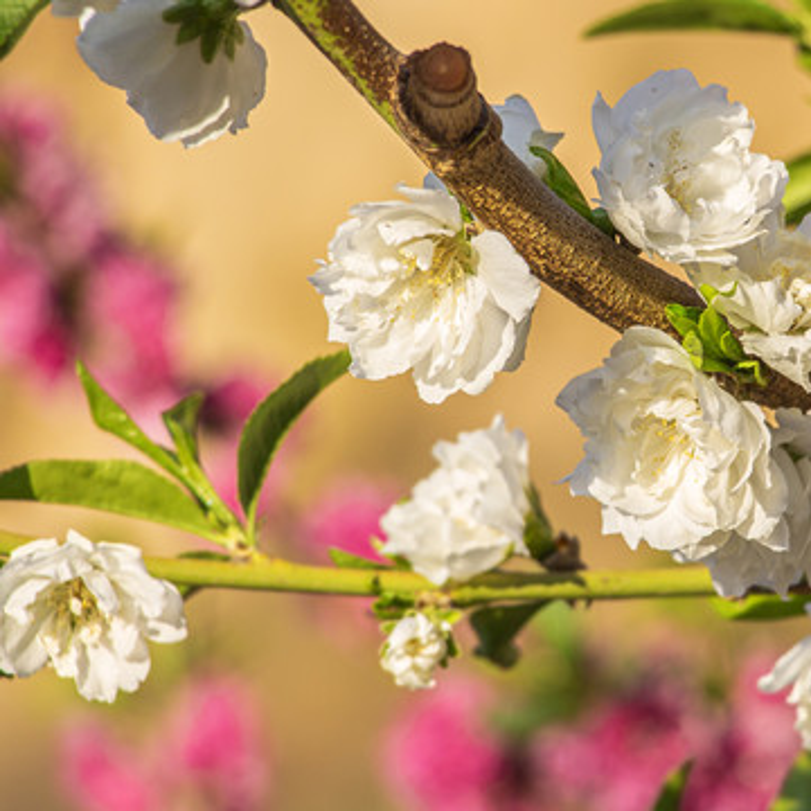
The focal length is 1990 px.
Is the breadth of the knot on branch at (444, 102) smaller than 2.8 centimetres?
yes
